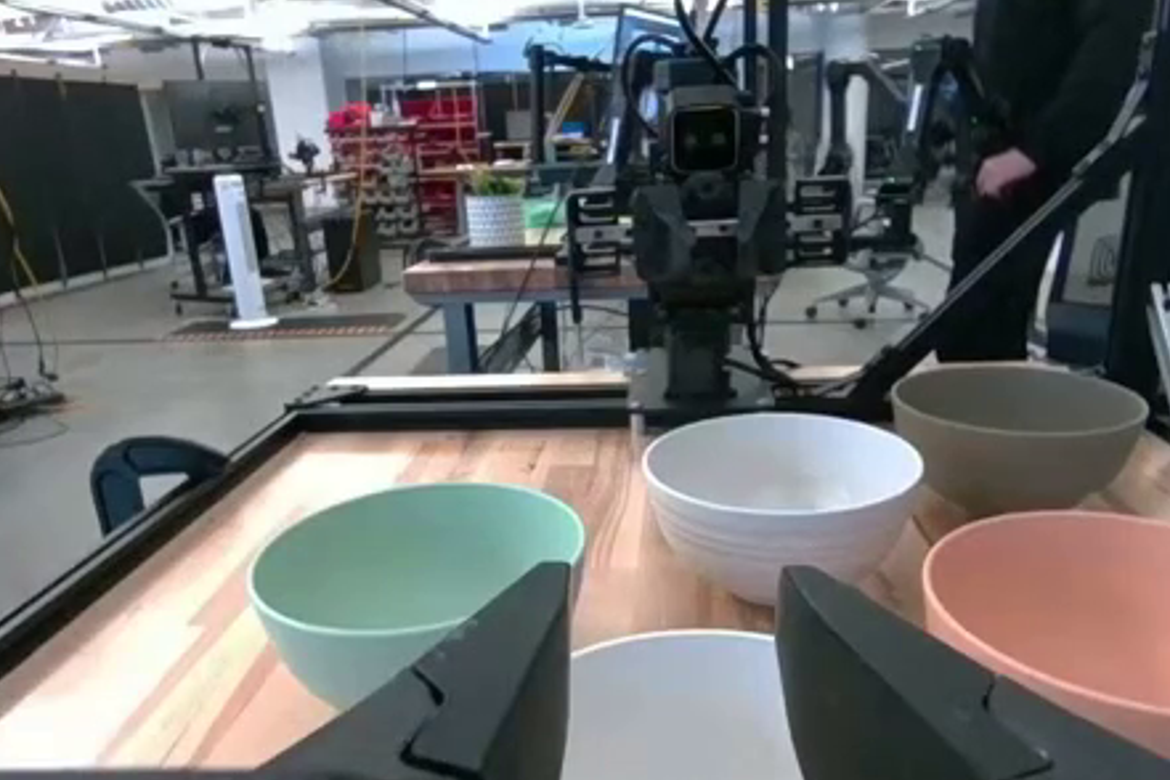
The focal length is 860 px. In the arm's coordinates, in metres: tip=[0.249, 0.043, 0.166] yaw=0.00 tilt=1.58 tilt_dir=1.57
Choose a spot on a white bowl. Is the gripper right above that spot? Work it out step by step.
White bowl: at (778, 489)
Where the gripper would land: below the picture
Offset right in the picture ≈ 0.082 m
Offset up in the picture ≈ 0.397 m
Picture right, in the arm's axes = (cos(yaw), sin(yaw)) = (cos(0.00), sin(0.00)) = (1.000, 0.000)
Picture up, in the arm's axes = (-sin(yaw), cos(yaw)) = (0.000, 1.000)
Move = offset right × picture right + offset up × picture up = 0.082 × (1.000, 0.000) + 0.397 × (0.000, 1.000) = (0.082, 0.397) m
New position = tip + move = (0.249, 0.043) + (0.082, 0.397) = (0.331, 0.440) m
Length of the move = √(0.082² + 0.397²) = 0.405 m
Lined up (within 0.02 m)? 0.405 ≥ 0.02, so no
